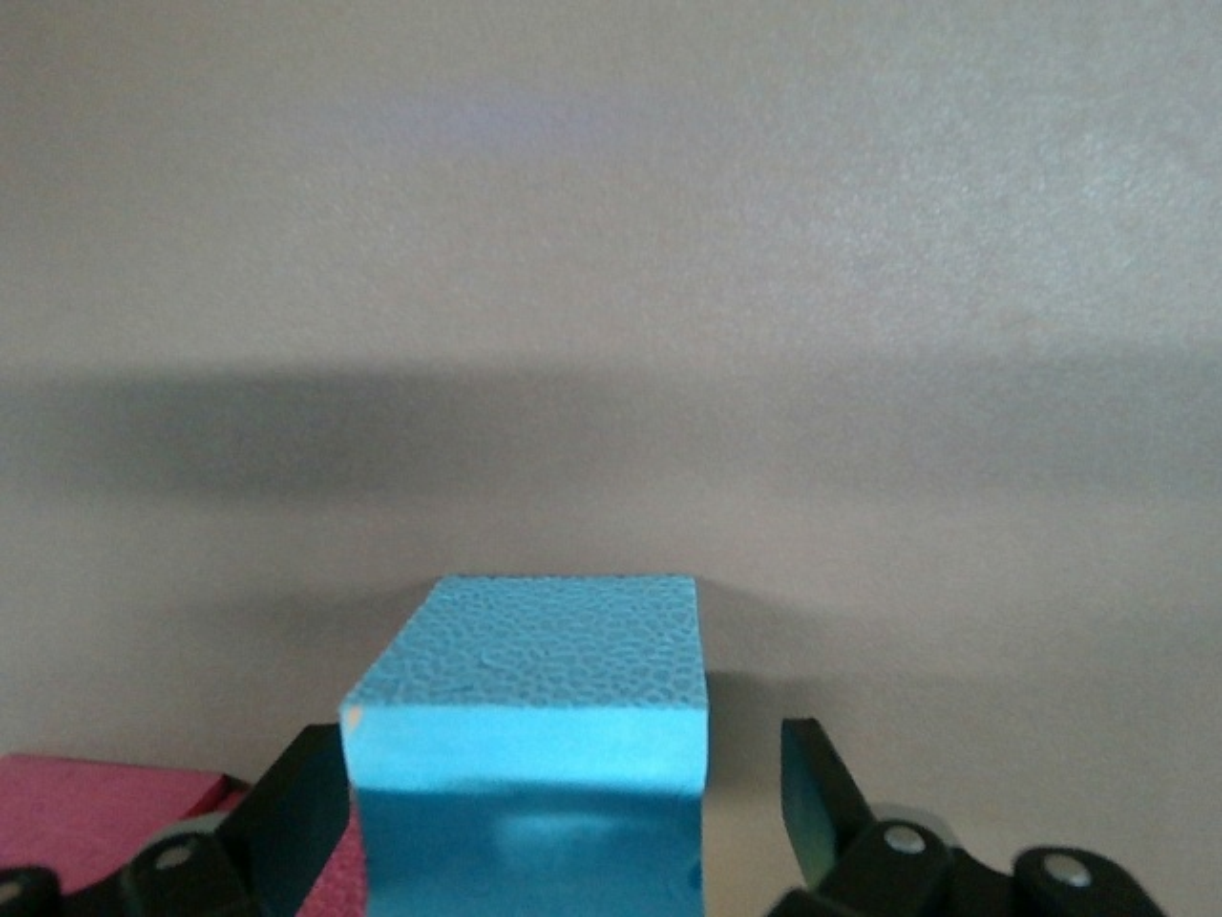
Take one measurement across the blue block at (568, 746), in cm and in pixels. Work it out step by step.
True size ≈ 5.8 cm
Edge pixels: (344, 746), (707, 746)
Apparent size = 707 - 344 = 363 px
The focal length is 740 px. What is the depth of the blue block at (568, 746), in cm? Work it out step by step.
Distance = focal length · true size / apparent size = 740 · 5.8 / 363 = 11.8 cm
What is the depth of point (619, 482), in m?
0.167
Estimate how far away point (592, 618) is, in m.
0.148
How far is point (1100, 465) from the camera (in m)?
0.158
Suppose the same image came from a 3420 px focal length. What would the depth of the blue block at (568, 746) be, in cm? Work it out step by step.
Distance = focal length · true size / apparent size = 3420 · 5.8 / 363 = 54.6 cm
